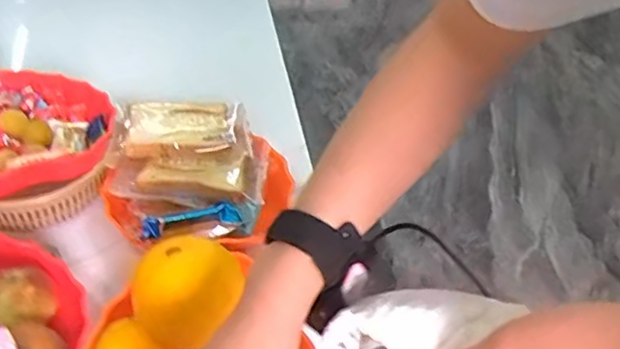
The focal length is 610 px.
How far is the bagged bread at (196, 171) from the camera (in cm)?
68.8
